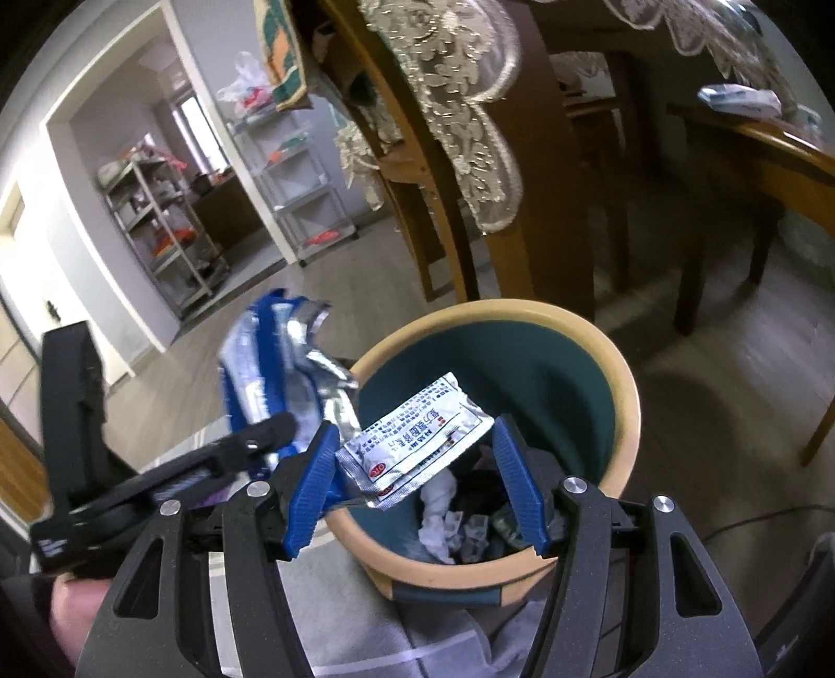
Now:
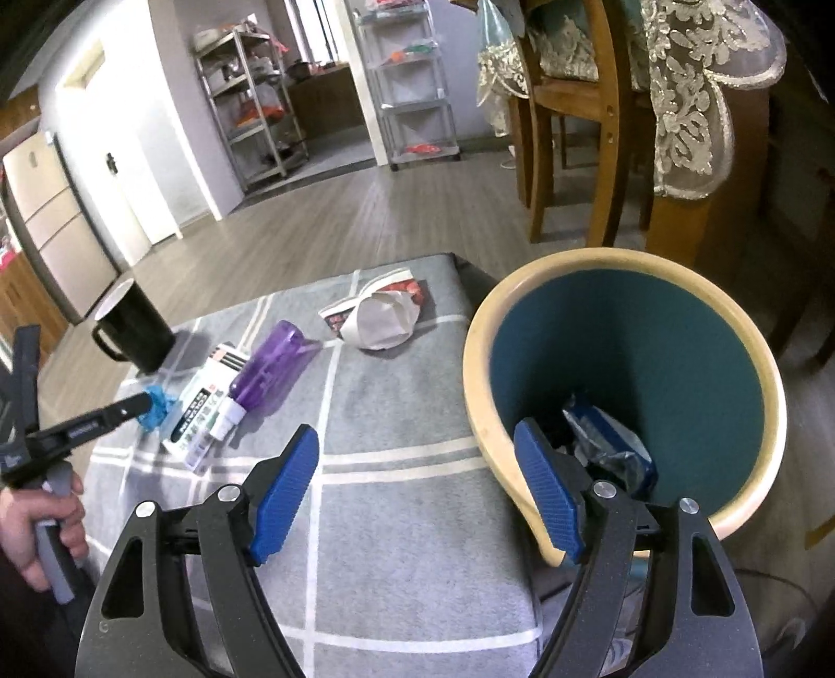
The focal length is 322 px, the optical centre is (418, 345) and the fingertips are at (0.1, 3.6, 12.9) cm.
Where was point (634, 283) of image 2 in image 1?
[469, 333]
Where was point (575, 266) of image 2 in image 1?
[406, 342]
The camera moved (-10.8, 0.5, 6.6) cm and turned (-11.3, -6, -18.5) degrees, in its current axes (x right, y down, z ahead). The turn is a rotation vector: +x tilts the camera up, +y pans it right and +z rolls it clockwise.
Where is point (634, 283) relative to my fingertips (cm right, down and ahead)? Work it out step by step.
Match in image 1: (469, 333)
Lens distortion: too large to triangulate
Depth by eye ≈ 25.1 cm
Right of the camera ≈ 20.4 cm
Down from the camera ≈ -5.8 cm
Offset = (right, down, depth) − fingertips = (20.4, -5.8, 25.1) − (0.1, 3.6, 12.9) = (20.3, -9.4, 12.2) cm
If I closed now, would that point be between the fingertips? no
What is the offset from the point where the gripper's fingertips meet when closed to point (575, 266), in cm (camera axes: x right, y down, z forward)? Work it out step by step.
Match in image 1: (406, 342)
Lens distortion: too large to triangulate
Depth by eye ≈ 25.6 cm
Right of the camera ≈ 14.0 cm
Down from the camera ≈ -7.0 cm
Offset = (right, down, depth) − fingertips = (14.0, -7.0, 25.6) − (0.1, 3.6, 12.9) = (13.9, -10.6, 12.7) cm
If I closed now, would that point be between the fingertips? no
